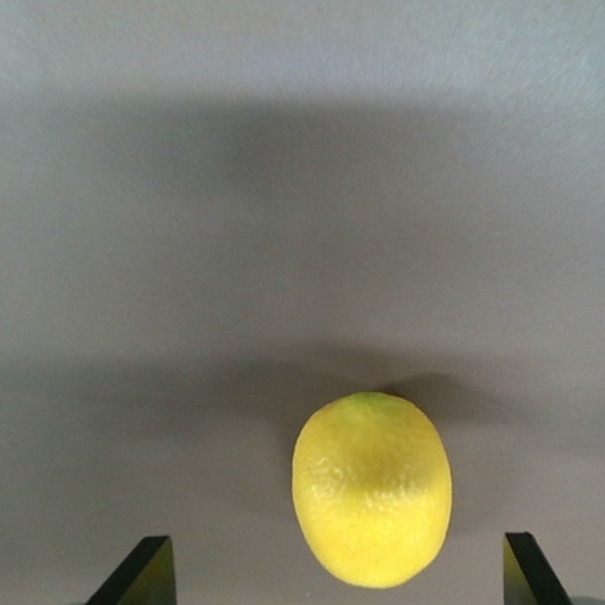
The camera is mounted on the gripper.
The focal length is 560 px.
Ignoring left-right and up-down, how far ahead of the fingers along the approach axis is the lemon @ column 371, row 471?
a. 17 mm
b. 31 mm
b
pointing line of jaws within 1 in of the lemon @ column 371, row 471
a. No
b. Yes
b
